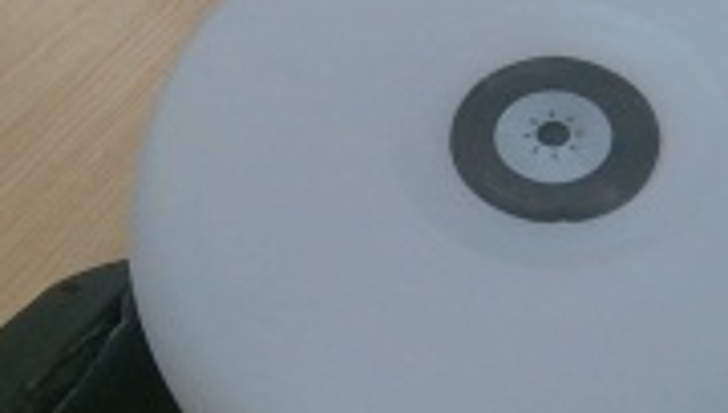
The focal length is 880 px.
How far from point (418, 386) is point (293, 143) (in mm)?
25

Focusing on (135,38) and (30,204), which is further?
(135,38)

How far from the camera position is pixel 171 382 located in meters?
0.071

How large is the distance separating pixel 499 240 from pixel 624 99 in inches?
0.67

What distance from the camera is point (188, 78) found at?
8.2 centimetres

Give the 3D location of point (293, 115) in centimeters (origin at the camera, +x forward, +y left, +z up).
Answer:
(7.8, 0.6, 0.8)

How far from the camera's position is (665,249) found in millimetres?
66

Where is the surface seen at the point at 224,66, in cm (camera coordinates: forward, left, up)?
(8.1, 1.2, 1.2)

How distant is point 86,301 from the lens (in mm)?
85

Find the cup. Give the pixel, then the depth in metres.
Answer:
(568, 309), 0.064 metres

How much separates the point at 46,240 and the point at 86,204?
0.014 m

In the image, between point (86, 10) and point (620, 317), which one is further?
point (86, 10)

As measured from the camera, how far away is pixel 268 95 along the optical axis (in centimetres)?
7.9

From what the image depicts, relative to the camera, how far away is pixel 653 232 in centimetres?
6.6

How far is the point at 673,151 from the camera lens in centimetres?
7.0

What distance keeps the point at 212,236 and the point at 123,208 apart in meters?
0.173

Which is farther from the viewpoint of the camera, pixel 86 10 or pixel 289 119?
pixel 86 10

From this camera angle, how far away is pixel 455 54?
0.257 ft
